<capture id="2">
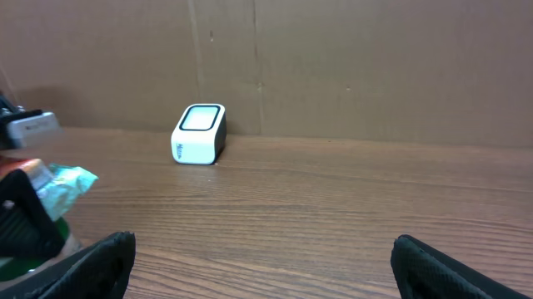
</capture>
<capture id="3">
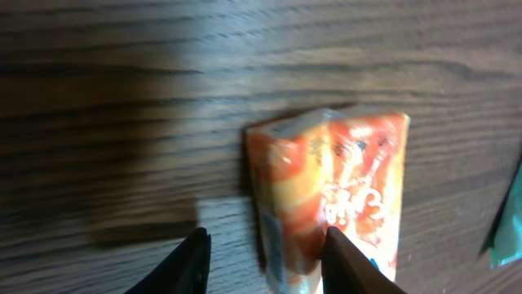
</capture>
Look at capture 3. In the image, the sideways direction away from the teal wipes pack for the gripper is left.
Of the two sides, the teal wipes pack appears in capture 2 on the left.
